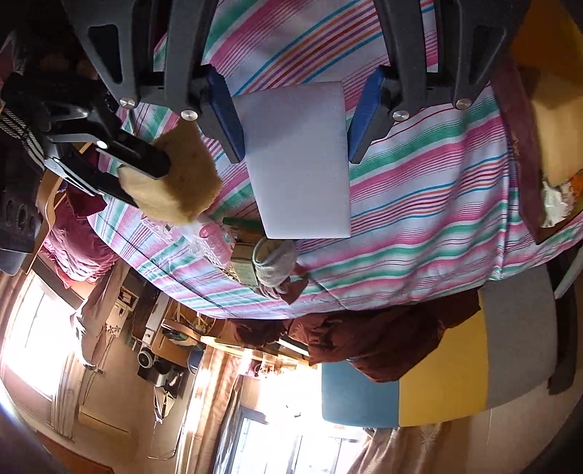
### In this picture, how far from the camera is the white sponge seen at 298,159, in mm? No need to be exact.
approx. 116mm

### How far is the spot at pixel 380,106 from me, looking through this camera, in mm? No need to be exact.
approx. 70mm

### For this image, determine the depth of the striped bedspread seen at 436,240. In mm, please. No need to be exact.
approx. 244mm

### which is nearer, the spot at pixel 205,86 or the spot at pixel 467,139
the spot at pixel 205,86

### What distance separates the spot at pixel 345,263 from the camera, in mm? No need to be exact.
approx. 320mm

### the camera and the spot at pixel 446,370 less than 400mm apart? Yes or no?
no

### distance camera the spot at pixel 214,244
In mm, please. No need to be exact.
approx. 268mm

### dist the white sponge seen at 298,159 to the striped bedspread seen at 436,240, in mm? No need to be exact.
approx. 227mm

